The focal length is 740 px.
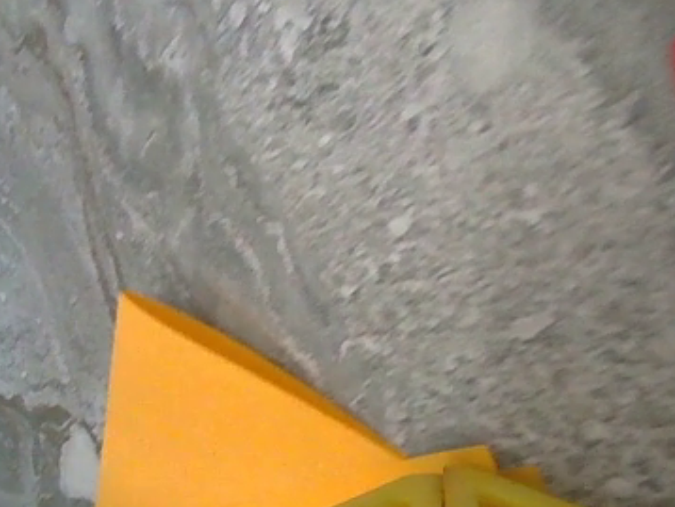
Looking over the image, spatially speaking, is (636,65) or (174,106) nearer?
(636,65)

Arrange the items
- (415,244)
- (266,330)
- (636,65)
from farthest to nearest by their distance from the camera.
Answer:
(266,330) > (415,244) > (636,65)

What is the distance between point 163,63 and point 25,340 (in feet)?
0.263

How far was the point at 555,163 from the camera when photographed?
8.2 cm

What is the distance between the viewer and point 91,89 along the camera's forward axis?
150mm

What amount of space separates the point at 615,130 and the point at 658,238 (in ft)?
0.041

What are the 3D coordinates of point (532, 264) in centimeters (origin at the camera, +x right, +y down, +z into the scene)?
(2.3, 0.1, 8.5)

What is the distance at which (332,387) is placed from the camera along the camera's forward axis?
0.361 ft

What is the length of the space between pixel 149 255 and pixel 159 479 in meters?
0.040

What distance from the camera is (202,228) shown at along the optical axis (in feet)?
0.422

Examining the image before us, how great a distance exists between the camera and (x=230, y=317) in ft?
0.412

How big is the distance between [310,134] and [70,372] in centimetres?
8.6

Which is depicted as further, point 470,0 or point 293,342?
point 293,342

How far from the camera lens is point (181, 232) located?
0.437 feet

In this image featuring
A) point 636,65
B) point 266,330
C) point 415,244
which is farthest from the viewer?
point 266,330

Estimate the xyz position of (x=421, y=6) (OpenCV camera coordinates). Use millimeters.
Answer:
(11, -32, 93)

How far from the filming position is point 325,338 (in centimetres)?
11.0

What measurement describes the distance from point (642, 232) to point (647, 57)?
19 millimetres

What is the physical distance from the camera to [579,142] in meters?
0.079

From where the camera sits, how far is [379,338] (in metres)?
0.103

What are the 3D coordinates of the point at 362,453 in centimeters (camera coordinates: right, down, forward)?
(0.4, 2.8, 10.4)

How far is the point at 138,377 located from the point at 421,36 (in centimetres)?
8.0

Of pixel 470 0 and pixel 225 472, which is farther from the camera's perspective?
pixel 225 472
